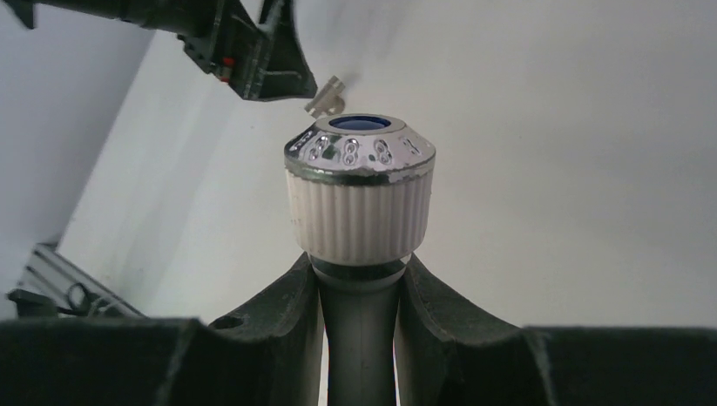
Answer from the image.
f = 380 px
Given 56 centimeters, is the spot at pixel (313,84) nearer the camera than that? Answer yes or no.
yes
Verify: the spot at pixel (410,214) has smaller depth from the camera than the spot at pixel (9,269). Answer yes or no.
yes
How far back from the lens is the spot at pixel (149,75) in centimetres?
66.5 centimeters
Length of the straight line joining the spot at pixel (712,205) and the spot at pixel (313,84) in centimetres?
32.8 centimeters
